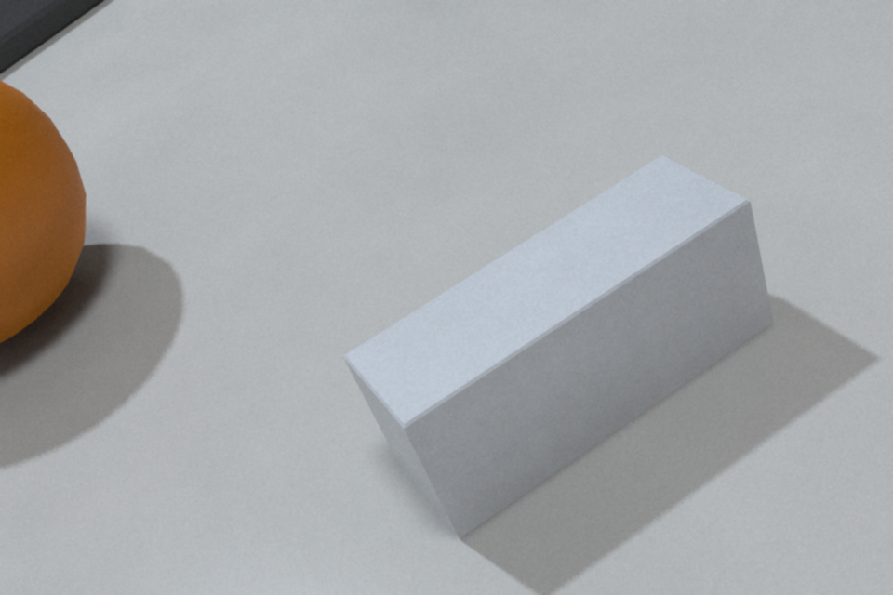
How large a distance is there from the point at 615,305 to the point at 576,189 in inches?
3.15

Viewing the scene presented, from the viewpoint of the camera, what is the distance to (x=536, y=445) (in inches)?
7.49

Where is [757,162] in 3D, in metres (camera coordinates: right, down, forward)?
(0.069, -0.030, 0.245)

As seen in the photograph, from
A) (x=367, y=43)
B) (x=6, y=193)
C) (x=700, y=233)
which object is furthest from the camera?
(x=367, y=43)

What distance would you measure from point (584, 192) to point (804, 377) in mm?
80

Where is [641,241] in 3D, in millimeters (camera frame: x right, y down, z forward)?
(33, -10, 190)

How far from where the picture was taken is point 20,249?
0.853 ft

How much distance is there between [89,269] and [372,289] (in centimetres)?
9.6

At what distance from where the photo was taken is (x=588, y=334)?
18.4cm

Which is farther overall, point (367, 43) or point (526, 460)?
point (367, 43)

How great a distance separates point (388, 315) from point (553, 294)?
6.7 cm

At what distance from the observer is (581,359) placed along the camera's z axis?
0.186m

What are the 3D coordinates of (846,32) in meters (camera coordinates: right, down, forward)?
(0.099, -0.066, 0.274)

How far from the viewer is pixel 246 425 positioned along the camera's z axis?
233mm

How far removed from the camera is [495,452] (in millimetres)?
186

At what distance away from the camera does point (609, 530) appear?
18.3 cm

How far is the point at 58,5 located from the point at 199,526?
323 mm

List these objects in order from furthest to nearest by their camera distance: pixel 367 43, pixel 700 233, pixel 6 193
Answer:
pixel 367 43
pixel 6 193
pixel 700 233

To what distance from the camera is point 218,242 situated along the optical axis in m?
0.295

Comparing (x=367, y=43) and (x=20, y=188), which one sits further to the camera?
(x=367, y=43)

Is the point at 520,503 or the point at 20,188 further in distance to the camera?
the point at 20,188

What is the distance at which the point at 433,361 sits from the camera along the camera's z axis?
0.602ft

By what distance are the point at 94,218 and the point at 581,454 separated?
19.1cm
